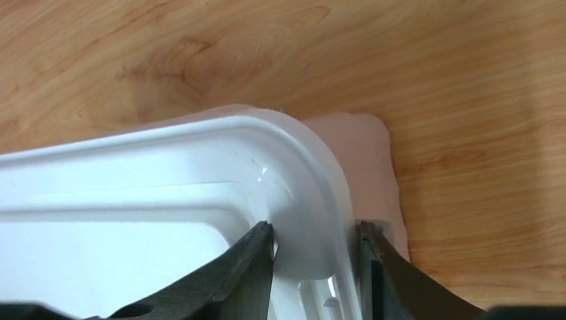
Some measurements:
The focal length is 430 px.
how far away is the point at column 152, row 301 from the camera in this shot 0.082 m
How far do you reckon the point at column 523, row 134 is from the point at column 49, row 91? 0.476 m
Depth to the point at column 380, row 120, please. 0.278 m
